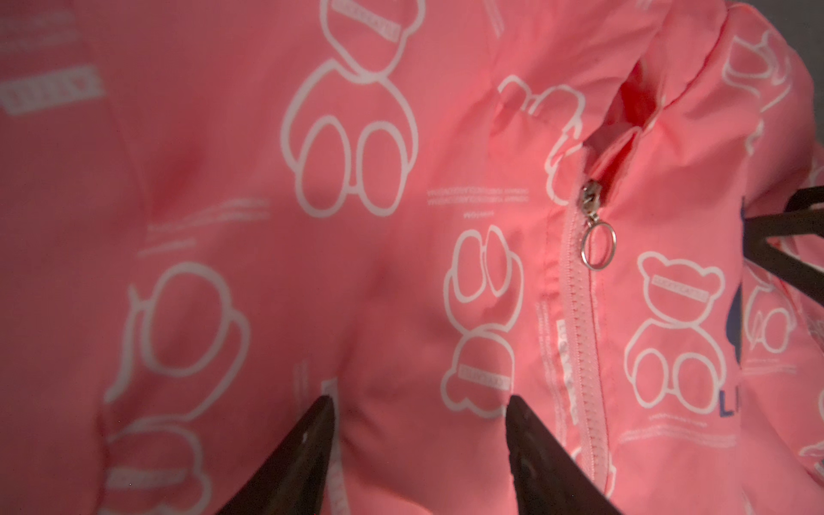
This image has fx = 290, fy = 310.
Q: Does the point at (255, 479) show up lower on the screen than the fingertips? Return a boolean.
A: True.
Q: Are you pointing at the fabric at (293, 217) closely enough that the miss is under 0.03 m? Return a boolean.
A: False
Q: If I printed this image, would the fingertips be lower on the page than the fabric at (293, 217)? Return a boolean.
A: True.
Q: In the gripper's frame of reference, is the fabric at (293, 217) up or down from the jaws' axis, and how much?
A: 5.7 cm up.
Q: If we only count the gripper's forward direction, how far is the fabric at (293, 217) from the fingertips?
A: Approximately 2.0 cm.
